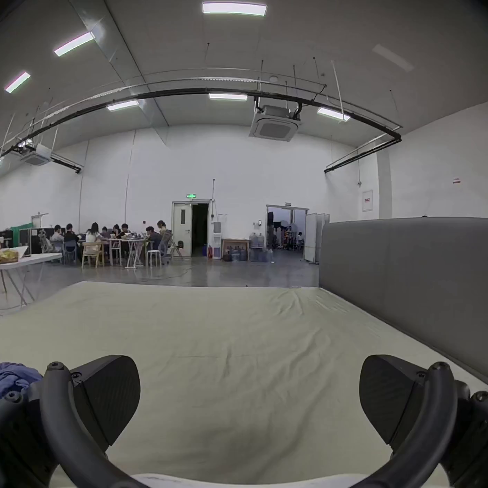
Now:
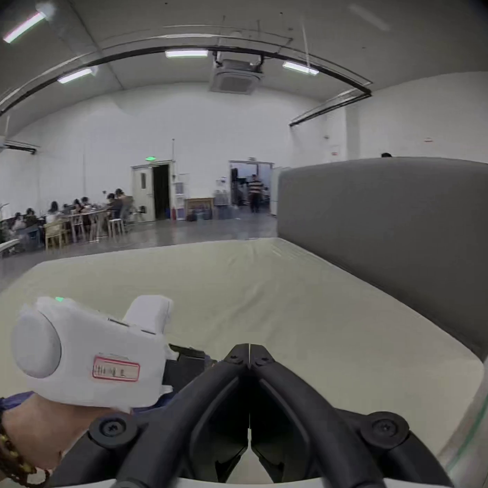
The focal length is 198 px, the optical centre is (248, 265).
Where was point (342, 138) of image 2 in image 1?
[375, 183]
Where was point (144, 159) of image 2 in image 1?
[185, 196]
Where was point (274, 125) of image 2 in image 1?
[309, 171]
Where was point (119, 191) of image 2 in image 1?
[161, 223]
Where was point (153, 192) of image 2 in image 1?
[191, 229]
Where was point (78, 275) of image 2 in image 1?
[126, 304]
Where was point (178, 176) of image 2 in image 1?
[216, 216]
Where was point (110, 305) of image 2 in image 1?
[167, 342]
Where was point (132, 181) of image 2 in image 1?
[172, 216]
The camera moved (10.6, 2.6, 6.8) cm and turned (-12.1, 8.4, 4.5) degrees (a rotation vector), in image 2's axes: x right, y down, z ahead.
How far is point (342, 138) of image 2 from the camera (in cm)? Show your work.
In image 1: (375, 183)
Lens distortion: too large to triangulate
Depth ~ 615.9 cm
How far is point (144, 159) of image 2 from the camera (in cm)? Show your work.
In image 1: (185, 196)
Lens distortion: too large to triangulate
Depth ~ 566.6 cm
